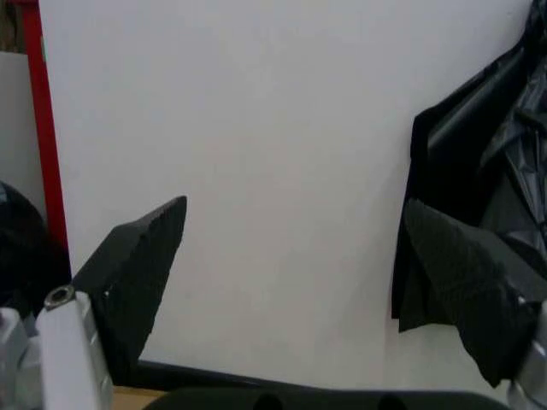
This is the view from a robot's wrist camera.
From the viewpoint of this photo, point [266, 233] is 49.7 cm away.
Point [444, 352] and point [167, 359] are 55.2 cm apart.
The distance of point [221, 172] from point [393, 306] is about 34.9 cm.
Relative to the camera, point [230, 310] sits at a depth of 53.8 cm.
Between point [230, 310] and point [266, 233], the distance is 14.1 cm.
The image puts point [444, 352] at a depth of 52.9 cm.
